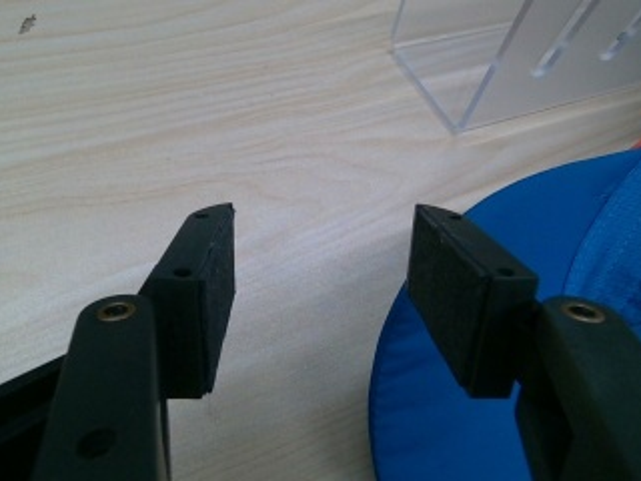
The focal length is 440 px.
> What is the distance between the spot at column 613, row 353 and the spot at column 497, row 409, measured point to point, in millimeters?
Approximately 67 mm.
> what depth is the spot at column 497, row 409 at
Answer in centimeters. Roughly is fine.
Estimated at 12 cm.
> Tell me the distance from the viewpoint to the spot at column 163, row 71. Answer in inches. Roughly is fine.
The depth is 8 in.
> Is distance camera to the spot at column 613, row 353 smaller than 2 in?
no
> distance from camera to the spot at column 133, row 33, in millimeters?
214 mm from the camera.
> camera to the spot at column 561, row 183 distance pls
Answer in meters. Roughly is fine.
Somewhere near 0.14 m.
